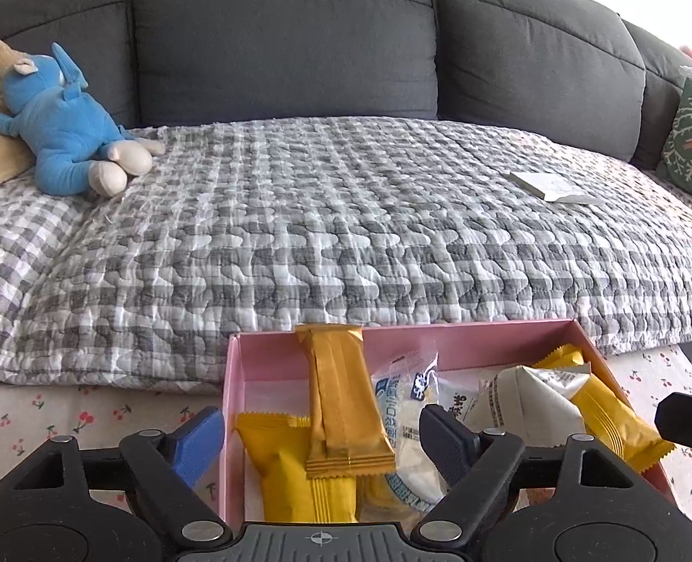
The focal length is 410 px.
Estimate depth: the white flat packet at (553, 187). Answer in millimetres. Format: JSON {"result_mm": 429}
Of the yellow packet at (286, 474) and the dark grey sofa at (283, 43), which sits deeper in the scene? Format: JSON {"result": "dark grey sofa"}
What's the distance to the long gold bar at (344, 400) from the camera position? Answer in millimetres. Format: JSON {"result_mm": 198}
